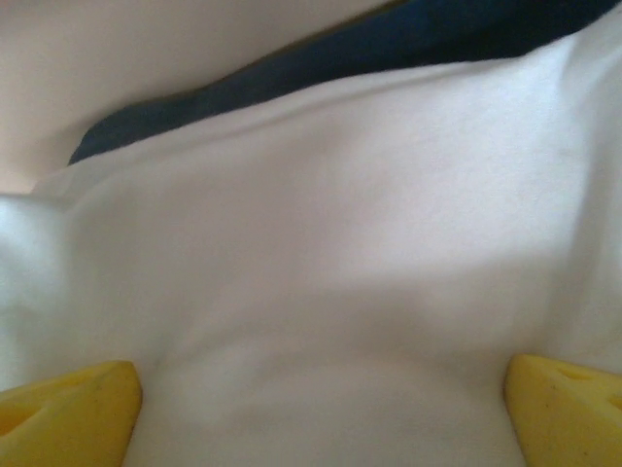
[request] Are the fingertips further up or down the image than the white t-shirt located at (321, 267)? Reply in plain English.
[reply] In the image, the fingertips appear further down.
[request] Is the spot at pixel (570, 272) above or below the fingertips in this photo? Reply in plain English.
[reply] The spot at pixel (570, 272) appears above the fingertips in the photo.
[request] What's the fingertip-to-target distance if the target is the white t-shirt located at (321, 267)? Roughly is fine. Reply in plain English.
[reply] Estimated at 30mm.
